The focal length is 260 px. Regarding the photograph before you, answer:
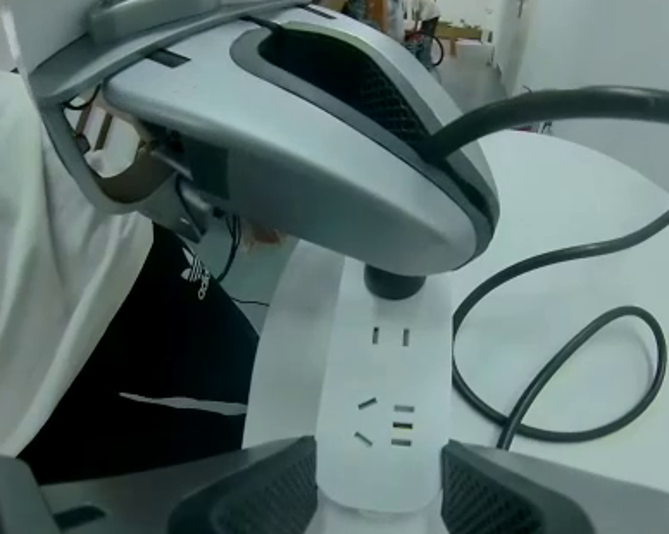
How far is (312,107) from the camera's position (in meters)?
0.07

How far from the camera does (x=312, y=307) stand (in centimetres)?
16.4

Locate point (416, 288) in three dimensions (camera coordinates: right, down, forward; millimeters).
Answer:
(35, 9, 108)

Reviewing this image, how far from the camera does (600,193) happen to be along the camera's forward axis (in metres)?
0.19

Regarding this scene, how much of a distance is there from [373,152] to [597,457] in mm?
194

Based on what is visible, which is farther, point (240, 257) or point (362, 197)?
point (240, 257)

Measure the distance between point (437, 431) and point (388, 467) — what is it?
0.070 ft

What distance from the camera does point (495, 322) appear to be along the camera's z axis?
143 mm

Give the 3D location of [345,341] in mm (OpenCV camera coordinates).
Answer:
(4, 30, 102)

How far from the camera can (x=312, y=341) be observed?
0.494 ft

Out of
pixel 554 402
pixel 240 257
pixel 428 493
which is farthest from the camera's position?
pixel 240 257

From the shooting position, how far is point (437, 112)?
10.0 cm

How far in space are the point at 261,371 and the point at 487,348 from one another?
0.453 ft

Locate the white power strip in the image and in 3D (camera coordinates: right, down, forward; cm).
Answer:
(380, 402), at (1.5, 4.8, 8.4)

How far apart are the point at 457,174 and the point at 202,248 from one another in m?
1.54

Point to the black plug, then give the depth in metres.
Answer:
(395, 283), 0.106 metres

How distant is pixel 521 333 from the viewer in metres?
0.13

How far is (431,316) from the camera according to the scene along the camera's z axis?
0.10 m

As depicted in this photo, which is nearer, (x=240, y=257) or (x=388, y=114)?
(x=388, y=114)
